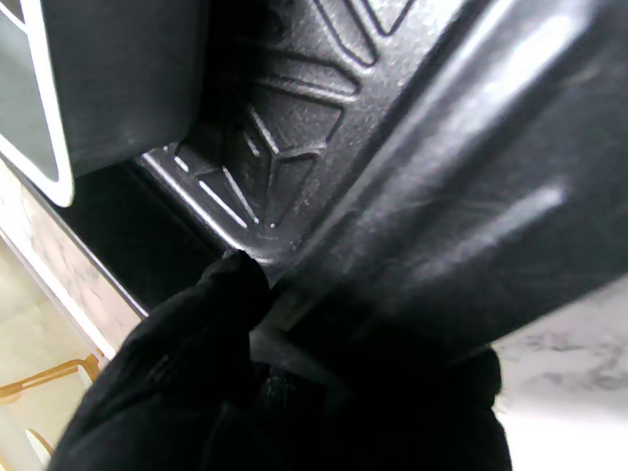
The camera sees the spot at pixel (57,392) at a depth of 60 cm.
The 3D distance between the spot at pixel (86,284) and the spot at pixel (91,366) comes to 40 cm.
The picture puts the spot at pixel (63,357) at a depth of 63 cm.
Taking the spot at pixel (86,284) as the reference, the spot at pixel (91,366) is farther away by 29 cm.
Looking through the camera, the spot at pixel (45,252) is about 40 cm away.
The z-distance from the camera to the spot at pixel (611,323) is 11 cm.
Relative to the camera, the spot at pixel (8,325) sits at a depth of 60 cm.
